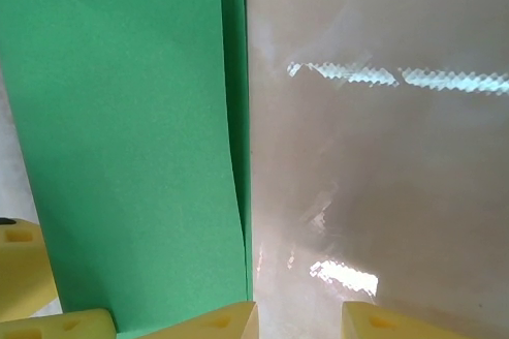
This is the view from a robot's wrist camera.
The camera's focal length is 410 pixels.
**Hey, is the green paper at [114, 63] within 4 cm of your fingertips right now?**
No.

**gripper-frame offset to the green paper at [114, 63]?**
5.0 cm to the left, then 5.0 cm up, then 4.1 cm forward.

